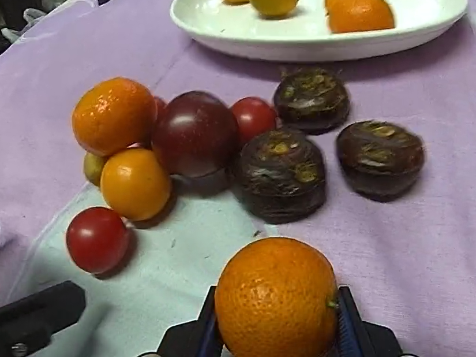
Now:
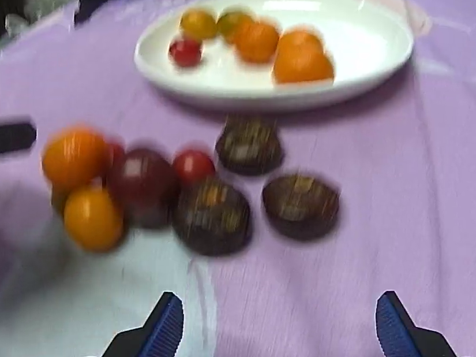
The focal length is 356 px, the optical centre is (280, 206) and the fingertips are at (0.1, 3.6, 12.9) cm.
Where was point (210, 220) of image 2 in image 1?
[282, 175]
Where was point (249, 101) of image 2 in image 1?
[307, 49]
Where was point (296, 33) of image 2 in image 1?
out of view
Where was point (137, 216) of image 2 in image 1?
[188, 180]
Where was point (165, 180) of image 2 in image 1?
[222, 133]
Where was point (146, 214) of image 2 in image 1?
[201, 173]
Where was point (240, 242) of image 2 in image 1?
[315, 202]
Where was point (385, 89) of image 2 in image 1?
[446, 40]
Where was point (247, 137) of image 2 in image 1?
[310, 85]
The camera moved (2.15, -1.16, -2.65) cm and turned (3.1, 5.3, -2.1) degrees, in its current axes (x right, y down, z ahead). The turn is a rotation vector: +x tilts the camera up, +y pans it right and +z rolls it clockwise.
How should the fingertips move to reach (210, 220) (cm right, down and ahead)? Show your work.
Same point in image 1: (282, 175)
Lens distortion: small
With the camera's turn undone = (282, 175) rotated by (-3.1, -5.3, 2.1) degrees = (250, 194)
Parallax in x = 250 - 210 = 40 px
Pixels from centre = 250 - 280 = -30 px
Depth = (focal length × move right - pixels from centre × move ahead) / parallax = (356 × 2.15 - (-30) × (-2.65)) / 40 = (765.4 - 79.5) / 40 = 685.9 / 40 = 17.1 cm
Right of the camera = (x - centre x) × depth / focal length = (210 - 280) × 17.1 / 356 = -3.4 cm
Down from the camera = (y - centre y) × depth / focal length = (220 - 206) × 17.1 / 356 = 0.7 cm
From the fingertips = (right, down, depth) - fingertips = (-3.4, 0.7, 17.1) - (0.1, 3.6, 12.9) = (-3.5, -2.9, 4.2) cm
Between the fingers? no
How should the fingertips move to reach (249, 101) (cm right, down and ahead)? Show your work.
Same point in image 1: (307, 49)
Lens distortion: too large to triangulate
Estimated depth ≈ 22.5 cm
Right of the camera ≈ -2.0 cm
Down from the camera ≈ -6.8 cm
From the fingertips = (right, down, depth) - fingertips = (-2.0, -6.8, 22.5) - (0.1, 3.6, 12.9) = (-2.1, -10.4, 9.6) cm
Between the fingers? no
